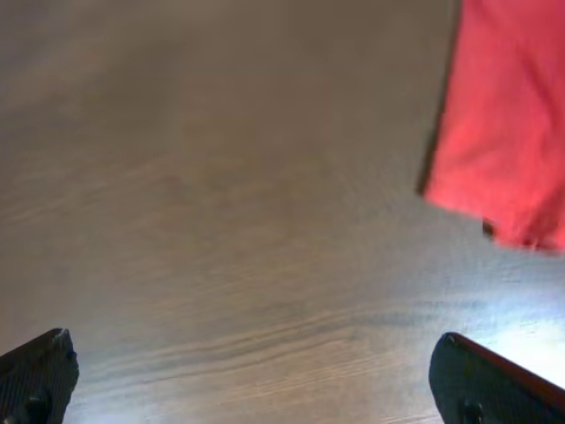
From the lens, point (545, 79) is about 27.1cm away.
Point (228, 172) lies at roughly 30.6cm from the camera.
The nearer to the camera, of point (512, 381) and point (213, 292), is point (512, 381).
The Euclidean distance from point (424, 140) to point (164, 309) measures 24.8cm.
